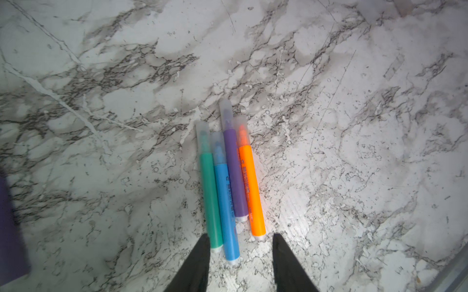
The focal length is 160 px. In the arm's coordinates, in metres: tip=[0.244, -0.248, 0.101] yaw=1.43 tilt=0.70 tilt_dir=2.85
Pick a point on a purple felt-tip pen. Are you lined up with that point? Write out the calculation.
Purple felt-tip pen: pixel (241, 209)
Where the gripper would land if it went straight down: (230, 217)
Error right in the picture ≈ 0.012 m
Error up in the picture ≈ 0.008 m
Picture right, in the arm's axes = (cos(yaw), sin(yaw)) = (cos(1.43), sin(1.43)) = (0.140, 0.990)
Picture up, in the arm's axes = (-sin(yaw), cos(yaw)) = (-0.990, 0.140)
Move = error right * picture right + error up * picture up = 0.012 * (0.140, 0.990) + 0.008 * (-0.990, 0.140) = (-0.006, 0.013) m
Goal = tip + move = (0.244, -0.248) + (-0.006, 0.013) = (0.238, -0.235) m
Distance to move = sqrt((-0.006)^2 + 0.013^2) = 0.014 m
Lined up (within 0.02 m)? 0.014 < 0.02, so yes
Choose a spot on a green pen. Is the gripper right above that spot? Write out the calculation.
Green pen: pixel (207, 166)
Where the gripper would land if it went straight down: (230, 217)
Error right in the picture ≈ -0.025 m
Error up in the picture ≈ 0.051 m
Picture right, in the arm's axes = (cos(yaw), sin(yaw)) = (cos(1.43), sin(1.43)) = (0.140, 0.990)
Picture up, in the arm's axes = (-sin(yaw), cos(yaw)) = (-0.990, 0.140)
Move = error right * picture right + error up * picture up = -0.025 * (0.140, 0.990) + 0.051 * (-0.990, 0.140) = (-0.054, -0.018) m
Goal = tip + move = (0.244, -0.248) + (-0.054, -0.018) = (0.190, -0.266) m
Distance to move = sqrt((-0.054)^2 + (-0.018)^2) = 0.057 m
Lined up (within 0.02 m)? 0.057 >= 0.02, so no
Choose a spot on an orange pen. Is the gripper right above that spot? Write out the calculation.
Orange pen: pixel (256, 213)
Where the gripper would land if it went straight down: (230, 217)
Error right in the picture ≈ 0.028 m
Error up in the picture ≈ 0.003 m
Picture right, in the arm's axes = (cos(yaw), sin(yaw)) = (cos(1.43), sin(1.43)) = (0.140, 0.990)
Picture up, in the arm's axes = (-sin(yaw), cos(yaw)) = (-0.990, 0.140)
Move = error right * picture right + error up * picture up = 0.028 * (0.140, 0.990) + 0.003 * (-0.990, 0.140) = (0.001, 0.028) m
Goal = tip + move = (0.244, -0.248) + (0.001, 0.028) = (0.245, -0.220) m
Distance to move = sqrt(0.001^2 + 0.028^2) = 0.028 m
Lined up (within 0.02 m)? 0.028 >= 0.02, so no
